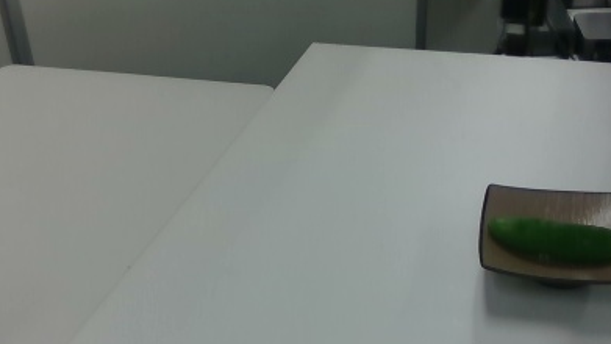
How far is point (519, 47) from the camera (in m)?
0.957
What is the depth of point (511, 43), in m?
0.957
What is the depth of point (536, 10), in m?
1.028
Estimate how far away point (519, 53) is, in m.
0.962
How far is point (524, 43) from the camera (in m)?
0.959
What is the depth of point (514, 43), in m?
0.956
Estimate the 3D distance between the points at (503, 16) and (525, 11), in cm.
2.1
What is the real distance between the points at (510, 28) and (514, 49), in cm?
2.2
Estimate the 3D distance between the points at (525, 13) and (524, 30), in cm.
3.6
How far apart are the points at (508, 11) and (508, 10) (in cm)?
0.2
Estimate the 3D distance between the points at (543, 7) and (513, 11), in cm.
11.9
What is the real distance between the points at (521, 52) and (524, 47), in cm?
0.7
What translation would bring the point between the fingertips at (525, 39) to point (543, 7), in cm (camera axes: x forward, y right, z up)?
1.6, 2.3, 4.0
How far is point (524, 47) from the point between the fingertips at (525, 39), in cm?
5.1
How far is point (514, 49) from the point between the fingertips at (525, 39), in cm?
5.6
